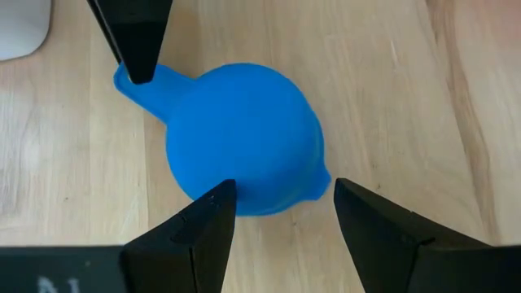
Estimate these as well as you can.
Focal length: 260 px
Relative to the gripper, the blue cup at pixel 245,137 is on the left.
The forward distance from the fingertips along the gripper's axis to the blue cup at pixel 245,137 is 1 cm.
